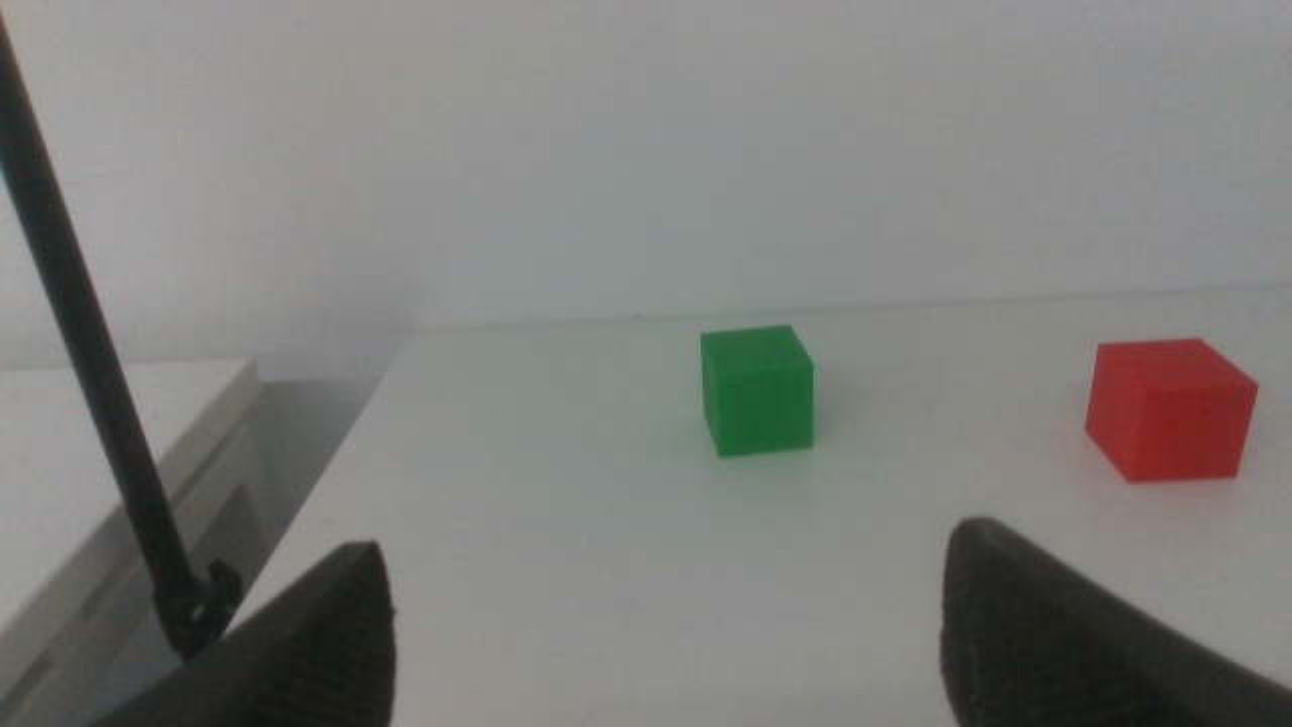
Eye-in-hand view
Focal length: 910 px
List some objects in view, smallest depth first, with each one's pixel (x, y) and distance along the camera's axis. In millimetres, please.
- red cube: [1171, 408], 413 mm
- white cabinet: [75, 584], 447 mm
- green cube: [758, 382], 460 mm
- black pole: [188, 612], 482 mm

